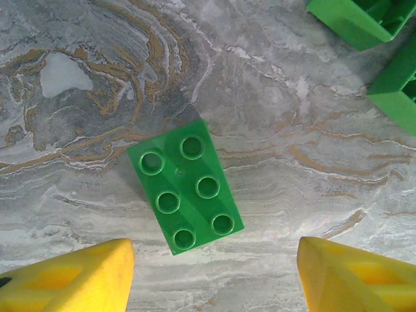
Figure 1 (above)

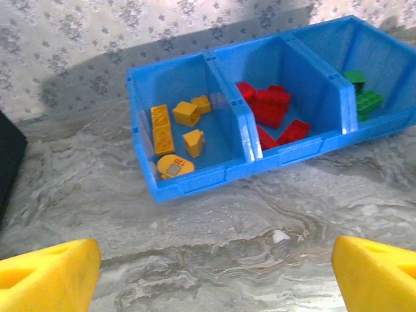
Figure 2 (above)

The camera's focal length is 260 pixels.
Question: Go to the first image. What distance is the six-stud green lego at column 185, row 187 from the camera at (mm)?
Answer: Approximately 99mm

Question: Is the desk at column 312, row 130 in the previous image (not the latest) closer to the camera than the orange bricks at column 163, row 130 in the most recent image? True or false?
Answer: True

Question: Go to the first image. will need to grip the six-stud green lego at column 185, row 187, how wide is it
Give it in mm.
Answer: Approximately 31mm

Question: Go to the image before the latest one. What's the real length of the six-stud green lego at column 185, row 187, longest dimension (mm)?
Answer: Approximately 47mm

